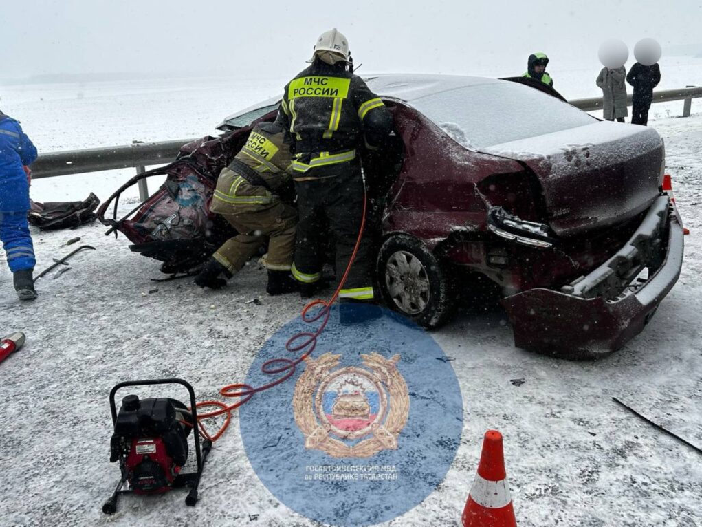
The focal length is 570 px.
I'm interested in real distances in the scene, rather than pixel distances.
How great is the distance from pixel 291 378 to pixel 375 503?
3.69 ft

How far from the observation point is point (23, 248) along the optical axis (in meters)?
4.76

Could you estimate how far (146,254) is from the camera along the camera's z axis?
4856 mm

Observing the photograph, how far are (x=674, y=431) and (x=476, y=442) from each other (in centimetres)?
89

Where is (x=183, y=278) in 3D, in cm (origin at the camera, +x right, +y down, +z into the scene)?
(-150, 13, 512)

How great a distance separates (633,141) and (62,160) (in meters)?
6.15

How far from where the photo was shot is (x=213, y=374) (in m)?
3.36

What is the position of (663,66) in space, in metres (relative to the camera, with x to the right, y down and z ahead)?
(25.39, -15.99, 46.55)

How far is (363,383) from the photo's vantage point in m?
3.19

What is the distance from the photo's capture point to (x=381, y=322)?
153 inches

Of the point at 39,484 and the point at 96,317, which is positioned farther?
the point at 96,317

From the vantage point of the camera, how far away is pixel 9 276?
5381 millimetres

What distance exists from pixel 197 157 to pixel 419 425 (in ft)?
10.6

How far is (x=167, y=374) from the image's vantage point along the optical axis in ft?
11.2

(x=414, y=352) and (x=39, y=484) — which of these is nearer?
(x=39, y=484)

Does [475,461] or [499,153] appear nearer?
[475,461]

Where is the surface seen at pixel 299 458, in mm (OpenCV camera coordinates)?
(-231, 873, 2568)

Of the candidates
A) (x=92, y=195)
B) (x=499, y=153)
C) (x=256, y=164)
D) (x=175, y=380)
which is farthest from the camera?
(x=92, y=195)

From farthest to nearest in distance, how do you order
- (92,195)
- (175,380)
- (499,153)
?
(92,195) → (499,153) → (175,380)

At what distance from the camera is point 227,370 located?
340 cm

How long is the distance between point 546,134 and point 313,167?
4.93ft

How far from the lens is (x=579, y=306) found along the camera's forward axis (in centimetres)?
286

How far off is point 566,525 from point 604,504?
206 mm
